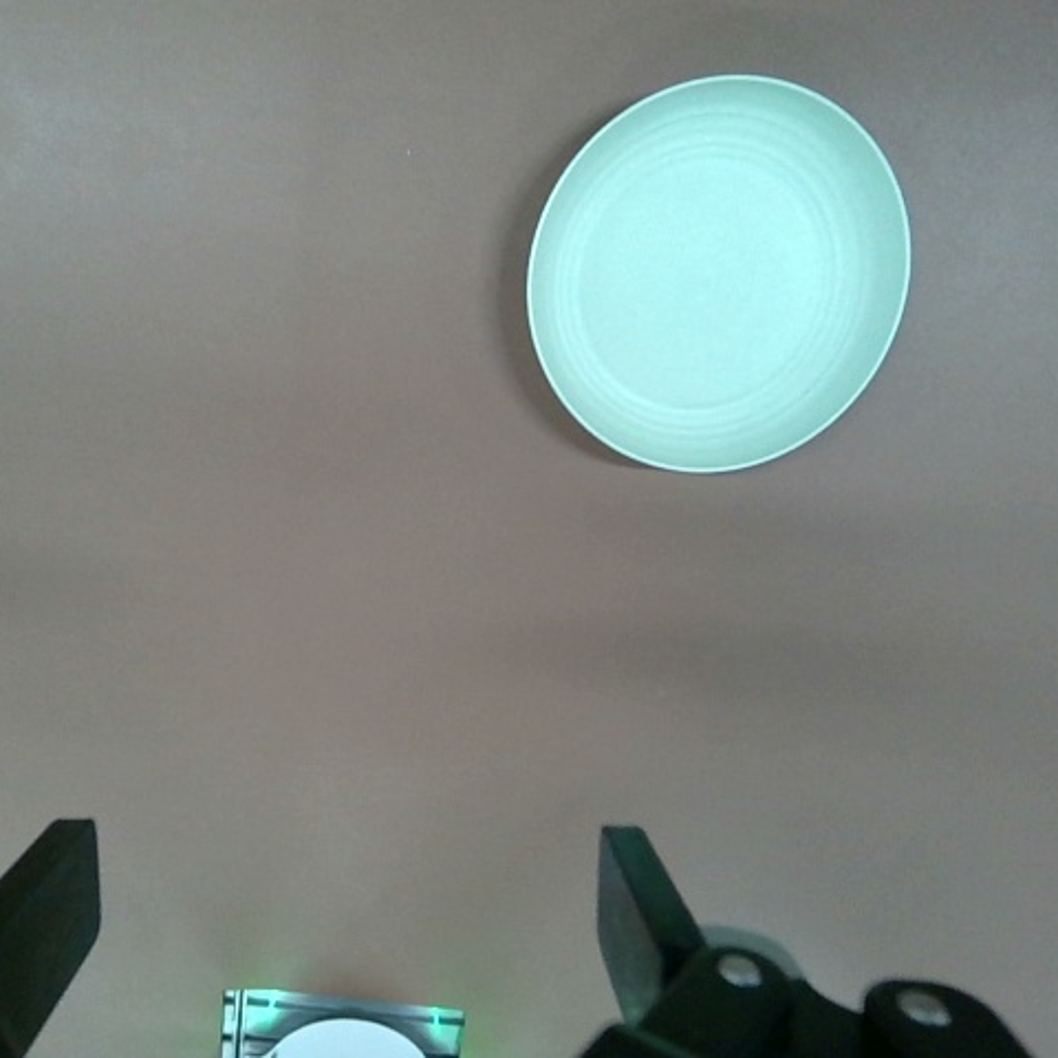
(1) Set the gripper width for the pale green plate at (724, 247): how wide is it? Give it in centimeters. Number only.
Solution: 22.9
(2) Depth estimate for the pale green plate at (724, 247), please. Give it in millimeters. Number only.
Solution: 518
